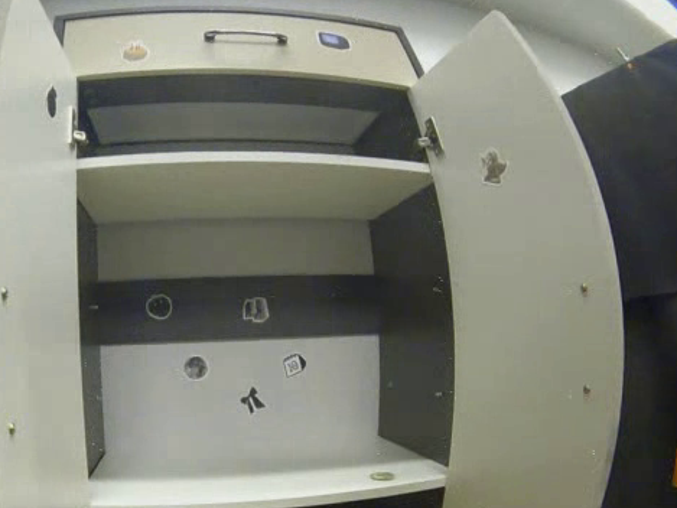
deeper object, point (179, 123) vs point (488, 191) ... point (179, 123)
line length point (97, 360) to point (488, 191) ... 61 cm
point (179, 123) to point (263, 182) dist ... 20 cm
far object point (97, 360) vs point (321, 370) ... point (321, 370)
